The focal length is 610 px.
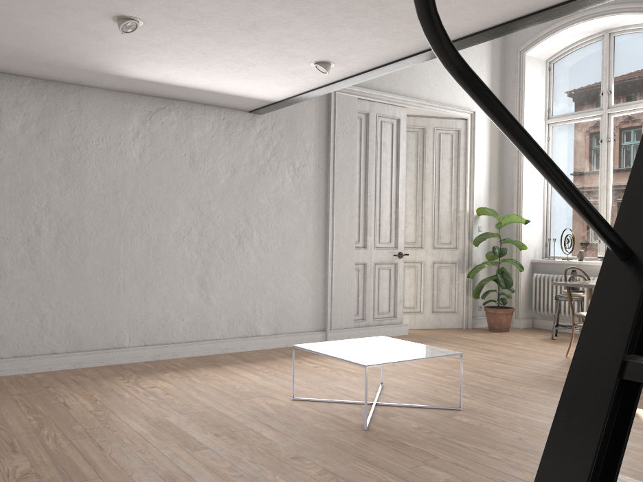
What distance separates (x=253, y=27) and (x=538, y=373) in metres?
3.78

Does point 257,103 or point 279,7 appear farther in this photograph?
point 257,103

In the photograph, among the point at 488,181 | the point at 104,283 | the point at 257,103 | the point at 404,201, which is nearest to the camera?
the point at 104,283

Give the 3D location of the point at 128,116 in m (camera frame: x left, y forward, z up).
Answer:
(1.76, 5.59, 1.13)

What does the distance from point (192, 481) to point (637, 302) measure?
8.07ft

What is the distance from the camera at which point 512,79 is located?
842 cm

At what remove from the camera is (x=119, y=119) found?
5542mm

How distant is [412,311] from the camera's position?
8021 mm

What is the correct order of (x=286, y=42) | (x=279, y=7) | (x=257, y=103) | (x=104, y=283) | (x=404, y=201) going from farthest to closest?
(x=404, y=201) → (x=257, y=103) → (x=104, y=283) → (x=286, y=42) → (x=279, y=7)

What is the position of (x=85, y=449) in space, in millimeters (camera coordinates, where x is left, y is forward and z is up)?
(1270, 3297, -1122)

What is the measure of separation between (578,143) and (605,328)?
7.91m

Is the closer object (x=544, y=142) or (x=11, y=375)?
(x=11, y=375)

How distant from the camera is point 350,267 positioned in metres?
7.04

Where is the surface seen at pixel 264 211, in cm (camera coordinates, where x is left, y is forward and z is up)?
(59, 640, 31)

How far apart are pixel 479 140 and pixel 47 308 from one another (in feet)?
18.9

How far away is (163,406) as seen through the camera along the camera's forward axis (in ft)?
13.7

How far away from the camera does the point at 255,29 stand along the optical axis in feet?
12.6

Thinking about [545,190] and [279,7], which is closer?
[279,7]

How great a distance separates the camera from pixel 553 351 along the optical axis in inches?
255

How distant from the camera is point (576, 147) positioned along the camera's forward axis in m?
8.14

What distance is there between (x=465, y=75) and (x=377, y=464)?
8.94 feet

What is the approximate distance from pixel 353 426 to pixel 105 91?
3.69 m

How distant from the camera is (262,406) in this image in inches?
165
